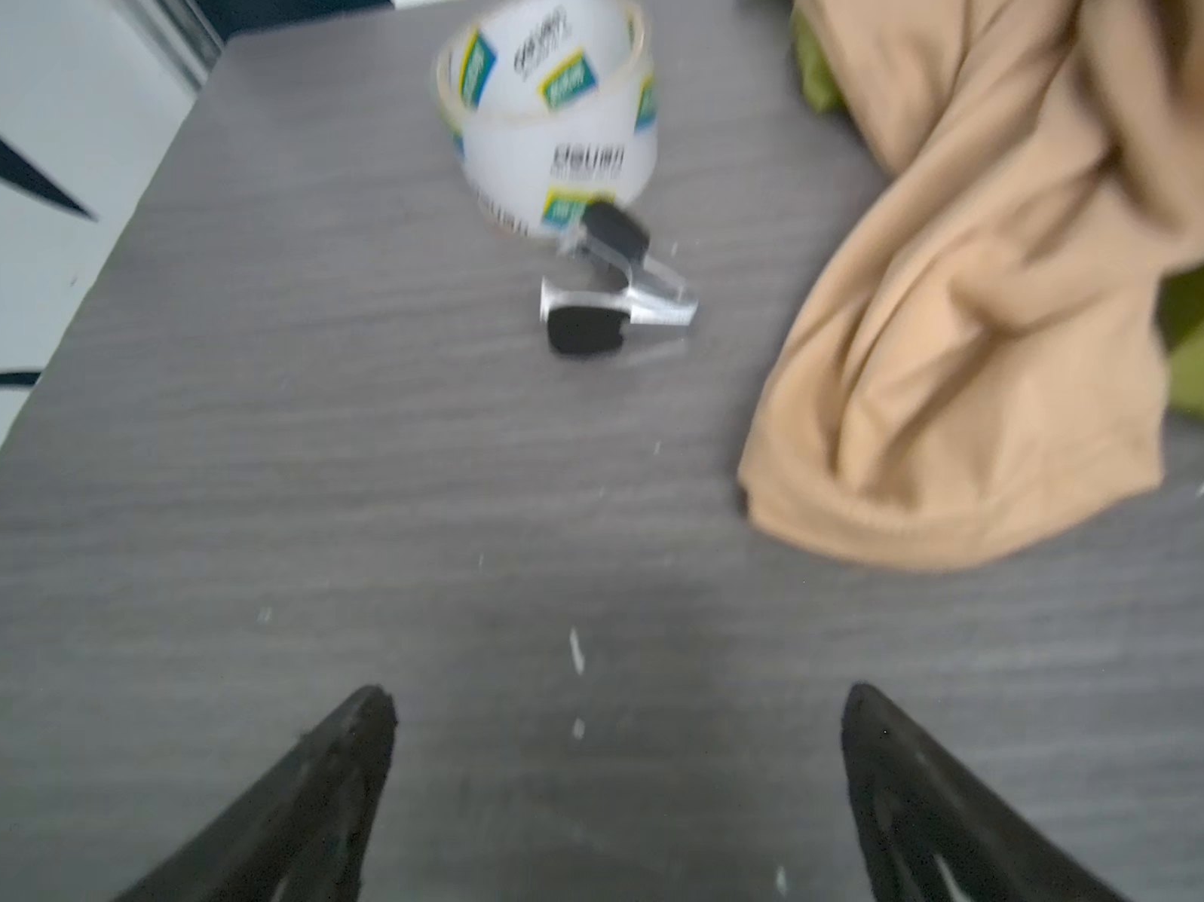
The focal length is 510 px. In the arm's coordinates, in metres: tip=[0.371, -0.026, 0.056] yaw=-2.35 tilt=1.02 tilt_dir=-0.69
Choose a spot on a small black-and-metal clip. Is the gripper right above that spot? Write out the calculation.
Small black-and-metal clip: pixel (588, 330)
Where the gripper would land: (625, 736)
Error right in the image ~ -0.008 m
Error up in the image ~ 0.117 m
Image right, in the arm's axes = (cos(yaw), sin(yaw)) = (cos(-2.35), sin(-2.35)) = (-0.703, -0.711)
Image up, in the arm's axes = (-sin(yaw), cos(yaw)) = (0.711, -0.703)
Move = error right * image right + error up * image up = -0.008 * (-0.703, -0.711) + 0.117 * (0.711, -0.703) = (0.089, -0.077) m
New position = tip + move = (0.371, -0.026) + (0.089, -0.077) = (0.460, -0.103) m
Length of the move = sqrt(0.089**2 + (-0.077)**2) = 0.118 m
Lined up (within 0.02 m)? 0.118 >= 0.02, so no
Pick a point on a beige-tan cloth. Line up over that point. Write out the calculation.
Beige-tan cloth: pixel (966, 311)
Where the gripper would land: (625, 736)
Error right in the image ~ 0.107 m
Error up in the image ~ 0.100 m
Image right, in the arm's axes = (cos(yaw), sin(yaw)) = (cos(-2.35), sin(-2.35)) = (-0.703, -0.711)
Image up, in the arm's axes = (-sin(yaw), cos(yaw)) = (0.711, -0.703)
Move = error right * image right + error up * image up = 0.107 * (-0.703, -0.711) + 0.100 * (0.711, -0.703) = (-0.004, -0.146) m
New position = tip + move = (0.371, -0.026) + (-0.004, -0.146) = (0.367, -0.172) m
Length of the move = sqrt((-0.004)**2 + (-0.146)**2) = 0.146 m
Lined up before moving (within 0.02 m)? 0.146 >= 0.02, so no
